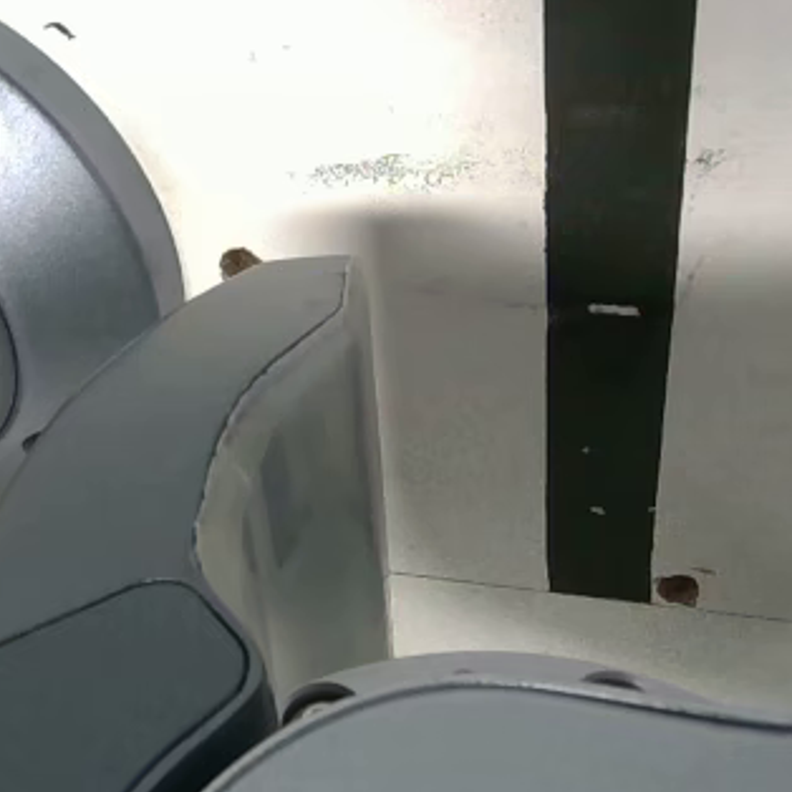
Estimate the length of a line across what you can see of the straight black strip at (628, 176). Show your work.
Physical size ≈ 1.9 cm
Opposite edges: (548, 176), (682, 176)
Size in the image = 682 - 548 = 134 px
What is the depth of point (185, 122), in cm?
15.7
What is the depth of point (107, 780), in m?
0.062
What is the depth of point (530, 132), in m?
0.144
